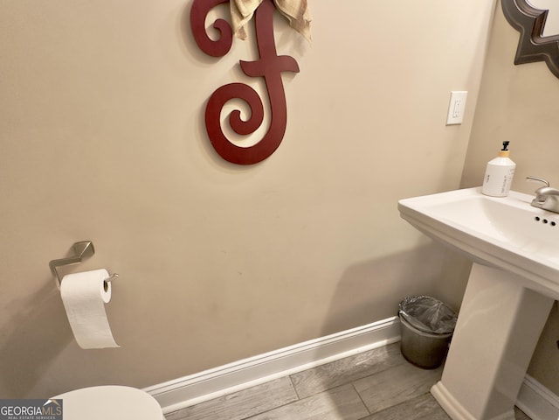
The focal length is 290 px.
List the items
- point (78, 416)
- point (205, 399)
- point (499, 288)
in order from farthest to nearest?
point (205, 399), point (499, 288), point (78, 416)

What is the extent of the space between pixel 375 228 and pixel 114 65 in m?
1.07

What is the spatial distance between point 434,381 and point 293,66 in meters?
1.41

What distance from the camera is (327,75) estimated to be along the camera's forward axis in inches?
38.0

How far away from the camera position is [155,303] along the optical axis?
1.02m

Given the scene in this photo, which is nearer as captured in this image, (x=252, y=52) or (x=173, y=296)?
(x=252, y=52)

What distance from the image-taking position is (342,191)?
113 centimetres

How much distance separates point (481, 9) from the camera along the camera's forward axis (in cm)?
108

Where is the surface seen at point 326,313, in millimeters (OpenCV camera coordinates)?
(209, 463, 1300)

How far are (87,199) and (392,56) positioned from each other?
3.60ft

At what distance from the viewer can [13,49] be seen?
690 millimetres

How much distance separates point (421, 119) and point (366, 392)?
1149 millimetres

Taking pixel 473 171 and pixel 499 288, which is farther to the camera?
pixel 473 171

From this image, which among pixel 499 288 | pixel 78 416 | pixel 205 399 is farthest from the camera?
pixel 205 399

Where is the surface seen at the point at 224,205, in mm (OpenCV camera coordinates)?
(-189, -16, 990)

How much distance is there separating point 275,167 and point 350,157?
11.8 inches

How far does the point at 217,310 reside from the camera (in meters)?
1.11

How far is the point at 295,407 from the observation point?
3.89 feet

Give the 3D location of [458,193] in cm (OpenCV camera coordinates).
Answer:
(67, -6, 109)

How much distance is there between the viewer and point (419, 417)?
113 cm

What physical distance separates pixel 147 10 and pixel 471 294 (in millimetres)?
1338

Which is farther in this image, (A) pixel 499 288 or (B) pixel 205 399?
(B) pixel 205 399

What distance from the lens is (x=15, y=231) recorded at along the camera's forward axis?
2.68 feet
